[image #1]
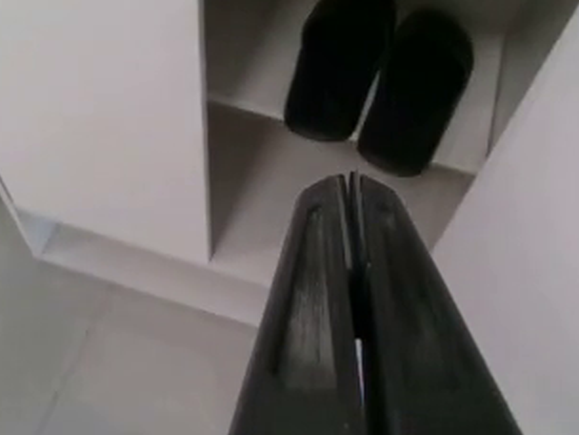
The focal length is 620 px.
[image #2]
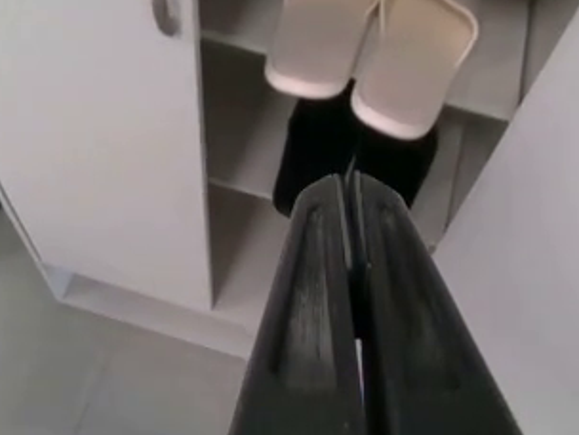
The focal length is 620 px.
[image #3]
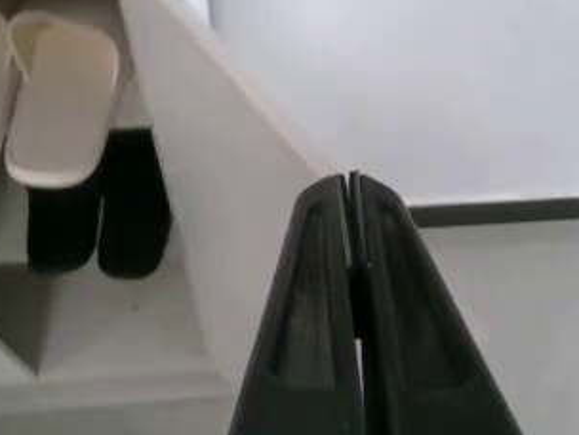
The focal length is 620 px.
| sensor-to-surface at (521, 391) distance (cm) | 95.5 |
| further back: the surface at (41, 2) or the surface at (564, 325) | surface at (564, 325) |
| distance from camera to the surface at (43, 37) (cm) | 53.9 |
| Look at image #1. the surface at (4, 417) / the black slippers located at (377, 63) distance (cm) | 63.9 |
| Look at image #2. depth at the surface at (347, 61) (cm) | 54.2 |
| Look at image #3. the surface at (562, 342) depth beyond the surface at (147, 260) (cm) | 28.3 |
